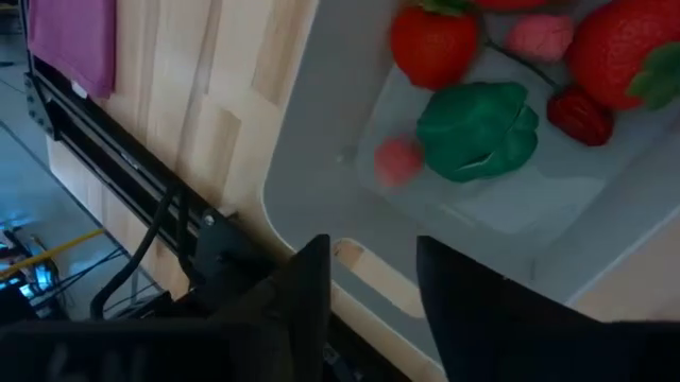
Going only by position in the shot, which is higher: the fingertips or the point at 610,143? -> The point at 610,143
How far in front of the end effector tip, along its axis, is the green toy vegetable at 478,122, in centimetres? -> 4.5 centimetres
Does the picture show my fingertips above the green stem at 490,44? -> No
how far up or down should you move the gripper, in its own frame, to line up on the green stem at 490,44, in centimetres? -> Up 6.7 centimetres
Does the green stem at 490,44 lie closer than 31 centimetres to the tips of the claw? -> Yes
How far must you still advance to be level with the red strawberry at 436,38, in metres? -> 0.069 metres
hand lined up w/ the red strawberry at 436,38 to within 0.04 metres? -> No
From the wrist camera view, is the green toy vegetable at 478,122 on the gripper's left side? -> No
